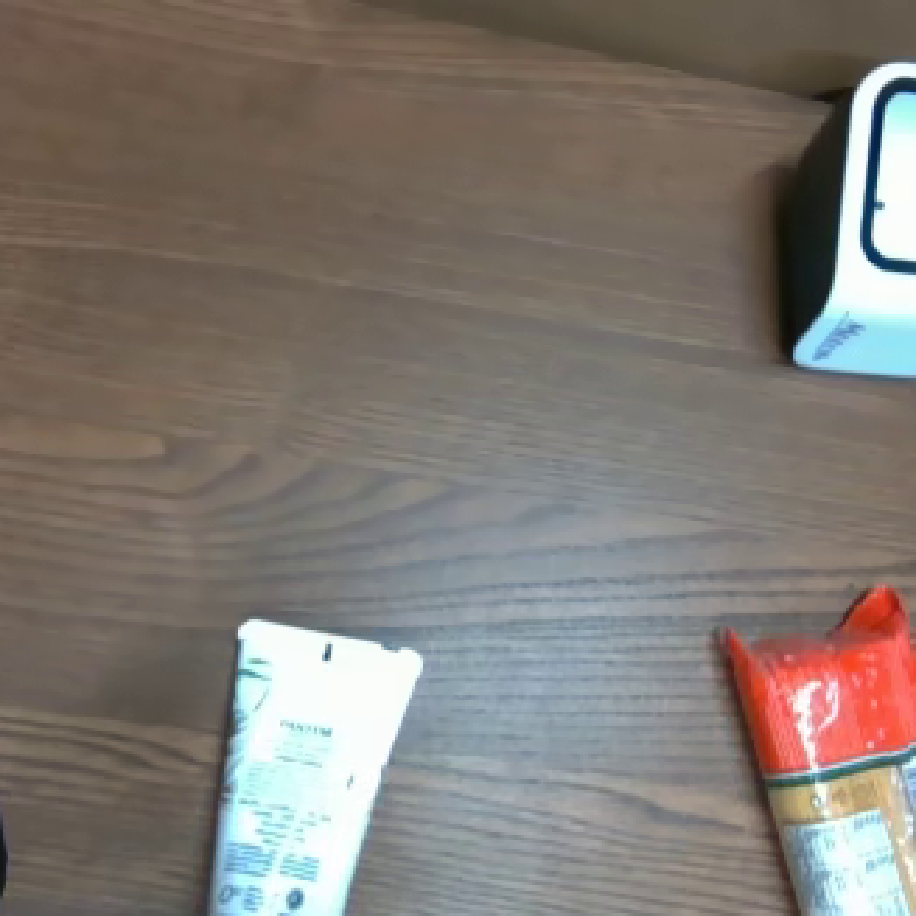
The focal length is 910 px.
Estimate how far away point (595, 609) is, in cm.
41.3
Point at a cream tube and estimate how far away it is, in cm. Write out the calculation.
Position in the image: (323, 690)
Edge pixels: (219, 812), (366, 829)
Size in pixels = sqrt((366 - 219)^2 + (829 - 812)^2) = 148 px
Real size: about 5.7 cm
Depth = focal length * real size / size in pixels = 910 * 5.7 / 148 = 35.0 cm
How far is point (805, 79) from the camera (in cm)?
49.6
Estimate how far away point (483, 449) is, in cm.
42.5
